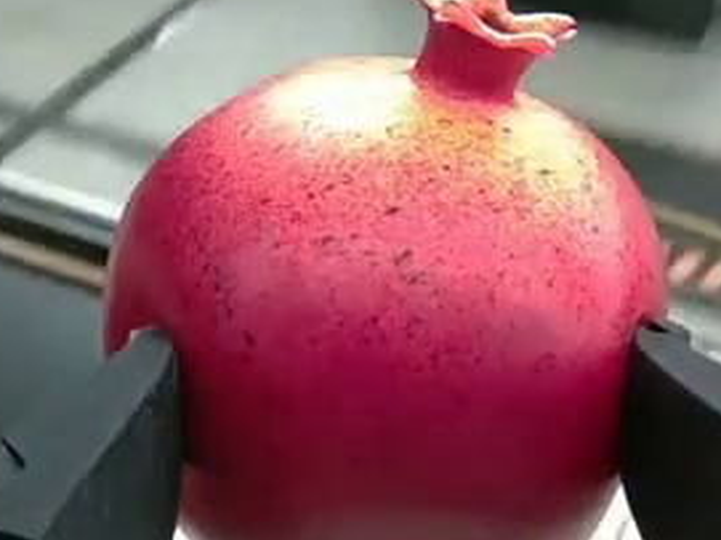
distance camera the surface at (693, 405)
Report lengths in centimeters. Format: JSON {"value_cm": 8.7}
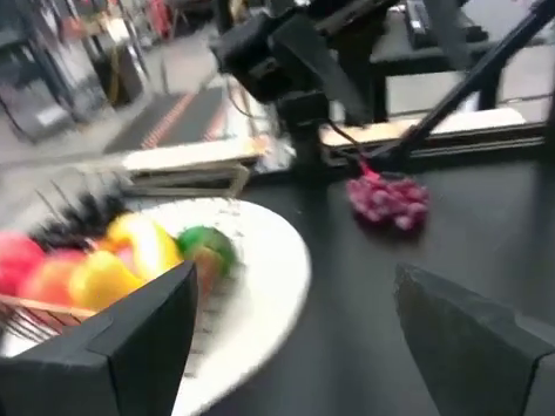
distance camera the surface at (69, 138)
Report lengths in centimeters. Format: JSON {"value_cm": 354.0}
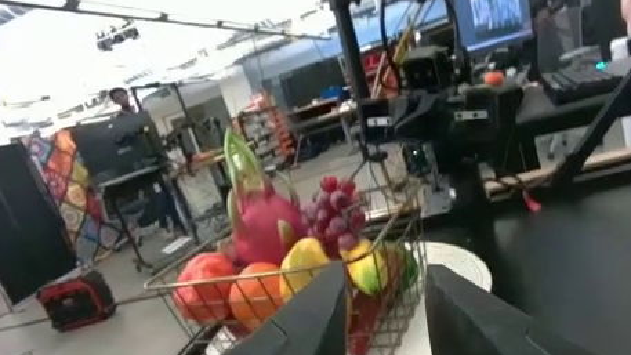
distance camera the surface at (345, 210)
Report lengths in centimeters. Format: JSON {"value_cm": 41.4}
